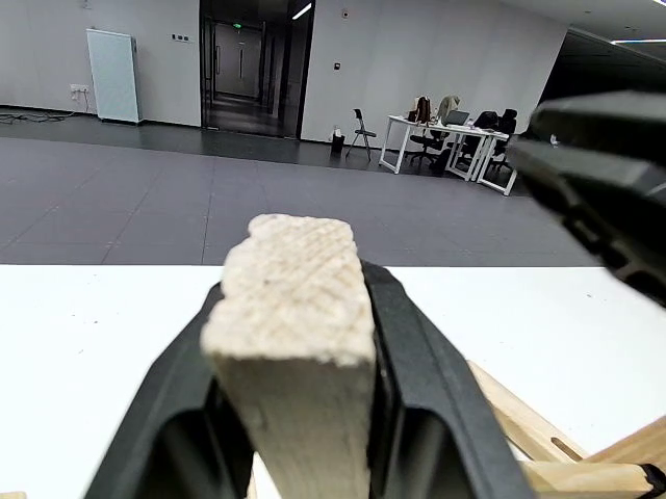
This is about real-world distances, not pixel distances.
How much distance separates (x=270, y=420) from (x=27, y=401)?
11.46 inches

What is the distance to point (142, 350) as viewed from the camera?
0.297 metres

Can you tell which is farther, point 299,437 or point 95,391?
point 95,391

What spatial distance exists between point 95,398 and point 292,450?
263 millimetres

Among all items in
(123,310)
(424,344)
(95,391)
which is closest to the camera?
(424,344)

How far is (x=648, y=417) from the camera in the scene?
0.320 m

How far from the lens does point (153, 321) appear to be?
1.082ft

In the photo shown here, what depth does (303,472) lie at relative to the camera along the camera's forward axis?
0.239 ft

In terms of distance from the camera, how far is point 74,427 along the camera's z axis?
0.227 meters

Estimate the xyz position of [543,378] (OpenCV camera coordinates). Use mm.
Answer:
(236, 129, 347)

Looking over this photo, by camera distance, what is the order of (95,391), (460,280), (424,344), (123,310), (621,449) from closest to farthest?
(424,344) < (621,449) < (95,391) < (123,310) < (460,280)

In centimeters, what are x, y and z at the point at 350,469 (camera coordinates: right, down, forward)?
(0.5, 4.6, 7.0)

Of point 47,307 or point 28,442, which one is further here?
point 47,307

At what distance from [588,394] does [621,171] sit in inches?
14.05

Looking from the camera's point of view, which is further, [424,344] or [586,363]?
[586,363]

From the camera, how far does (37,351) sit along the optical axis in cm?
27.7

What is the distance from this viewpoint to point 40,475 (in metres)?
0.197

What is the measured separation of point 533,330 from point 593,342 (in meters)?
0.080

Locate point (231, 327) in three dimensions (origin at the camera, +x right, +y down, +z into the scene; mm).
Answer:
(-18, 12, 57)

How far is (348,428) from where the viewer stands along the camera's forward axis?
62 mm

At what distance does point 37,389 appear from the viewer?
0.248 m

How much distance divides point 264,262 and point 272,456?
0.140 ft

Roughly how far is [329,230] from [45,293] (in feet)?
1.326
